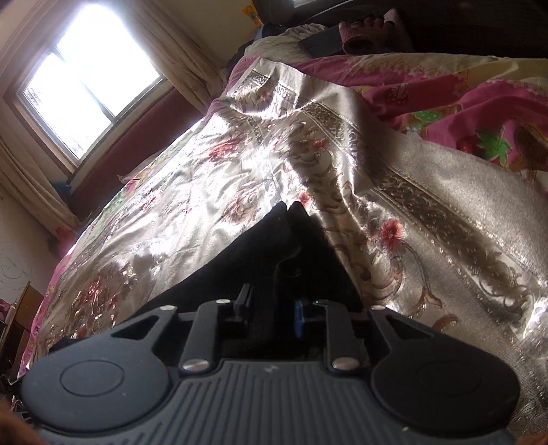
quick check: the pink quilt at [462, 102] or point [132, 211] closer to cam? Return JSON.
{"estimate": "pink quilt at [462, 102]"}

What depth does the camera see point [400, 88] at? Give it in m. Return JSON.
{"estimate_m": 0.24}

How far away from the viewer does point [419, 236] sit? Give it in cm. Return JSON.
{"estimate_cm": 14}

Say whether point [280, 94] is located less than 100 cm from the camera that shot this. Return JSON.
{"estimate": true}

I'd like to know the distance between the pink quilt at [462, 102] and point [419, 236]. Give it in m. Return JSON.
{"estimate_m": 0.16}

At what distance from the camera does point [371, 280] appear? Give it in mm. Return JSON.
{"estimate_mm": 150}

